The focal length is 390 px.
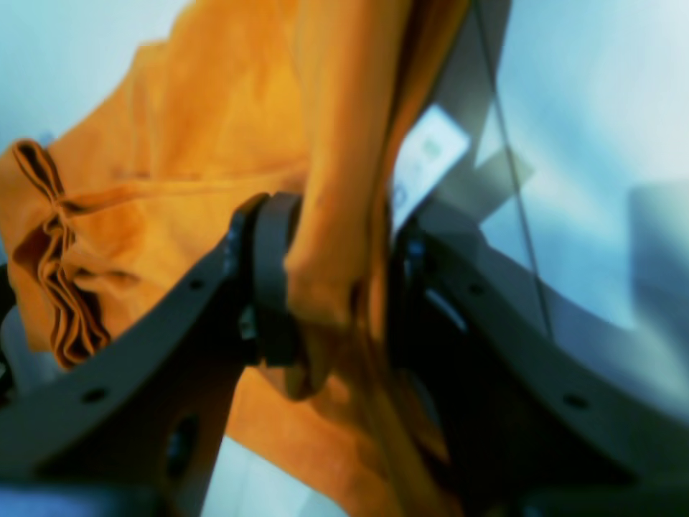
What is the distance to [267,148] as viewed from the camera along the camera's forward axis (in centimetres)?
12.5

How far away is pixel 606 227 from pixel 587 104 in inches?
0.98

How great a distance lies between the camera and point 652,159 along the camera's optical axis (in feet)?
0.239

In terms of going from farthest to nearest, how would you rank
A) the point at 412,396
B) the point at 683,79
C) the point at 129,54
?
the point at 129,54 > the point at 412,396 > the point at 683,79

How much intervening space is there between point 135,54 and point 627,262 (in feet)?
0.610

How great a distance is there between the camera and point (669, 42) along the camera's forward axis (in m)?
0.067

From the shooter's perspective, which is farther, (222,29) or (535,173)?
(222,29)

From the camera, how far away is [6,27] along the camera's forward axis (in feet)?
0.786

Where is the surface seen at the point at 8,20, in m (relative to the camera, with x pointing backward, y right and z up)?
(-0.235, -0.208, 0.147)

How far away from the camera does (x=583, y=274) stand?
8.8cm

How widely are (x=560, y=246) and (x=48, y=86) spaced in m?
0.277

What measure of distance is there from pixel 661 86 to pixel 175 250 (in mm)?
154

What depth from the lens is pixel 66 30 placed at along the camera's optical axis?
0.195 meters

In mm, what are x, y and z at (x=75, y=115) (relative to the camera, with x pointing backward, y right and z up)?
(-208, -146, 77)

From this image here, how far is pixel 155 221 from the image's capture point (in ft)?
0.526

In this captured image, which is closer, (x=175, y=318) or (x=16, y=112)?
(x=175, y=318)

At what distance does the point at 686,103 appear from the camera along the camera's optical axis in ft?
0.222

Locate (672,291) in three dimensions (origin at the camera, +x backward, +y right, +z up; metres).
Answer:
(-0.078, 0.065, -0.007)

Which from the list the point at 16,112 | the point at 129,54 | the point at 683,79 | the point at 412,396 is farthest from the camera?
the point at 16,112

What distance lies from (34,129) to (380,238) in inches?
10.92

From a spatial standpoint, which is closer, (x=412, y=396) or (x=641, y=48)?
(x=641, y=48)

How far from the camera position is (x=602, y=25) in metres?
0.072

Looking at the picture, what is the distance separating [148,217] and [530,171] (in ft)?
0.472
